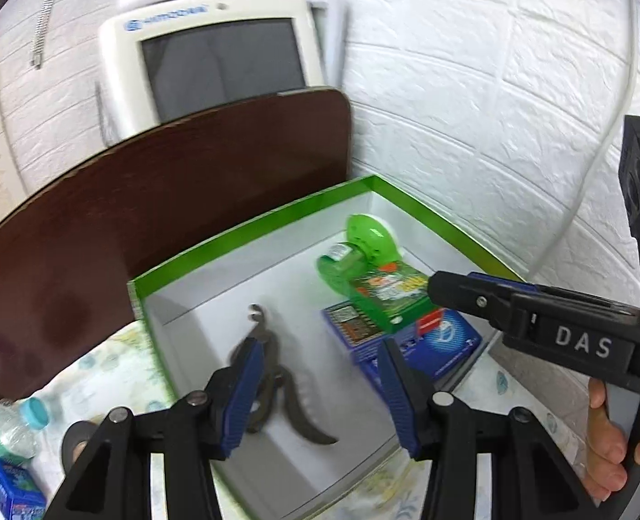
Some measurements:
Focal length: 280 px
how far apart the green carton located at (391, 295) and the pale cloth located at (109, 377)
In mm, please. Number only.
260
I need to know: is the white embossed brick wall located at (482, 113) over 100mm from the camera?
yep
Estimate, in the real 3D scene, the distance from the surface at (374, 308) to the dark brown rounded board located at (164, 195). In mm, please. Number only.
177
